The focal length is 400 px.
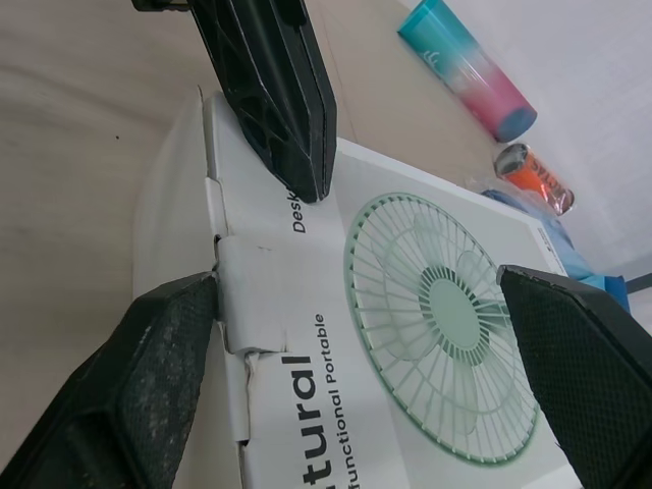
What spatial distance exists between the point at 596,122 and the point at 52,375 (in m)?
0.760

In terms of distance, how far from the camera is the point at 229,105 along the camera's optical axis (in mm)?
125

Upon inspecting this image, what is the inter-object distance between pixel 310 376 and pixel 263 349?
0.015 m

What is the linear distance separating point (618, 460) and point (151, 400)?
7.4cm

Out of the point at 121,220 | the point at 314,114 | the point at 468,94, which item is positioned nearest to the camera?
the point at 314,114

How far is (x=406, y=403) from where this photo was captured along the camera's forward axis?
4.54 inches

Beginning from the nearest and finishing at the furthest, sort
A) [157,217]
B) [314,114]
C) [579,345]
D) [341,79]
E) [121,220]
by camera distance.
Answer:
[579,345]
[314,114]
[157,217]
[121,220]
[341,79]

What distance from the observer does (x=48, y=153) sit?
0.552 feet

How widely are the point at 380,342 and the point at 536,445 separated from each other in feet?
0.256

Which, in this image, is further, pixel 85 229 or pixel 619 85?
pixel 619 85

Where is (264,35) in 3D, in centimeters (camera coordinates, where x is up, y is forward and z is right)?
(5.9, 10.7, -1.7)

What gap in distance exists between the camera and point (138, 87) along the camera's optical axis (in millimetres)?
214

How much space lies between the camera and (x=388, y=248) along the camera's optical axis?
0.469 feet

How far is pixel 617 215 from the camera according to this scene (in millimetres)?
589

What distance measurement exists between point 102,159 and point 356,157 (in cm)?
11.8

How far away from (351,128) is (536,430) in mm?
256

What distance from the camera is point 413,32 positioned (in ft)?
1.633

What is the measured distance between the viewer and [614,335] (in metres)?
0.063

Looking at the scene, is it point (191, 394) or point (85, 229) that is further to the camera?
point (85, 229)

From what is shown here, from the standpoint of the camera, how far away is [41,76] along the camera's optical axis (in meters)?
0.182

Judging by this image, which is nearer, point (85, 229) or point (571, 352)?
point (571, 352)

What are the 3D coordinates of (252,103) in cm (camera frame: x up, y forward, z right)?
(4.3, 11.6, -2.2)

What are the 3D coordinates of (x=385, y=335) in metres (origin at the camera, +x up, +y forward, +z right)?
(-0.026, 0.123, 0.018)
